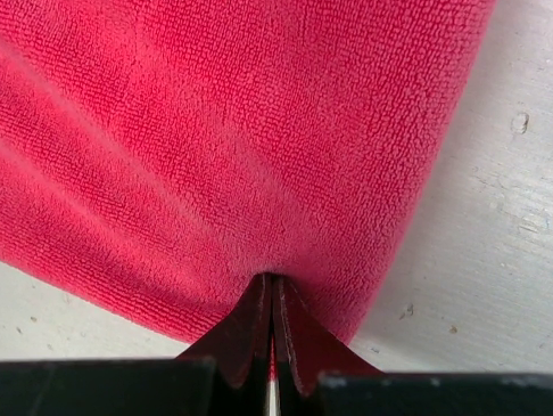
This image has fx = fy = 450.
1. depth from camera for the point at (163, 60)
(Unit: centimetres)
13
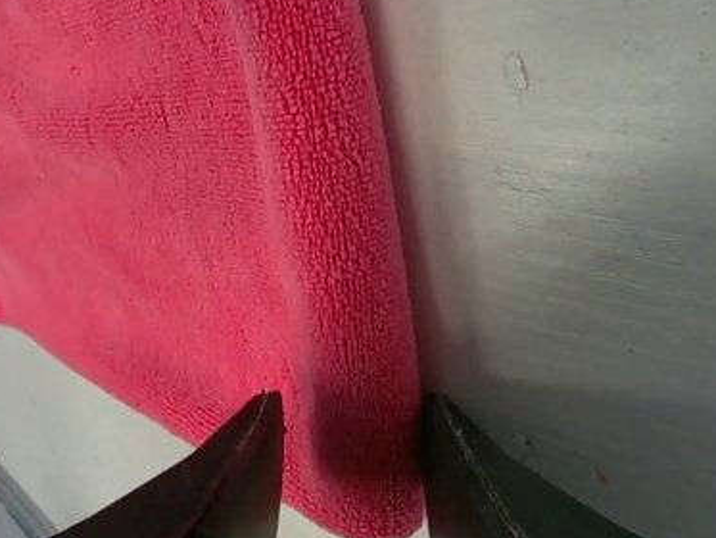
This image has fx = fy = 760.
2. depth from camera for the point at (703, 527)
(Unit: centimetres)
11
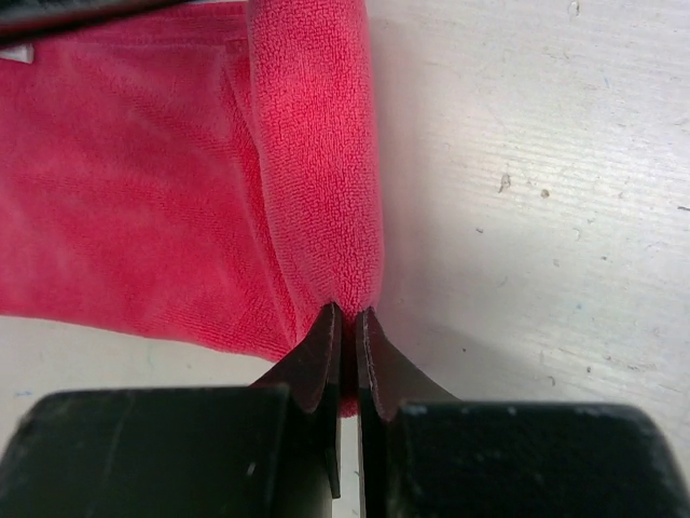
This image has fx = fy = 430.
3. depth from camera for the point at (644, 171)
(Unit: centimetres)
15
